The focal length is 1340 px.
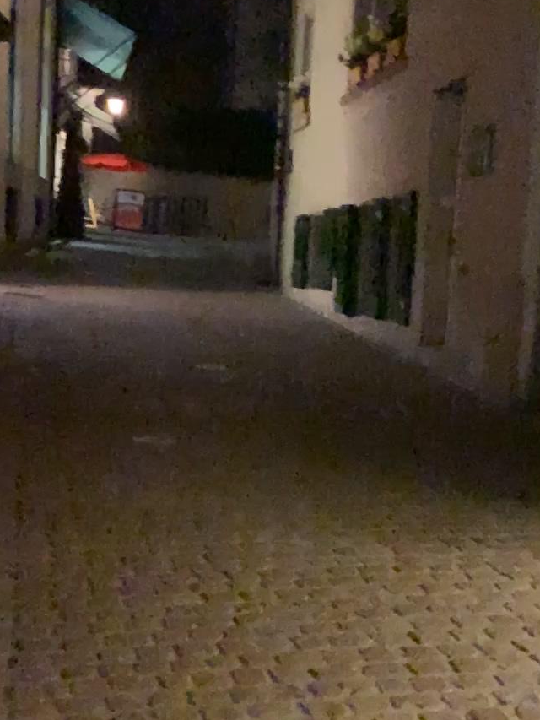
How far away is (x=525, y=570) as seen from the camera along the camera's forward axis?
162 inches

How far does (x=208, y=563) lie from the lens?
4.10 m

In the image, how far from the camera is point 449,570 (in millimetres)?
4099

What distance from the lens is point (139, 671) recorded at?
320 centimetres

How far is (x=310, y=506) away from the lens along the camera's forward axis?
4.82 meters

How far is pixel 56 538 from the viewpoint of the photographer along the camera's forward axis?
4305 millimetres
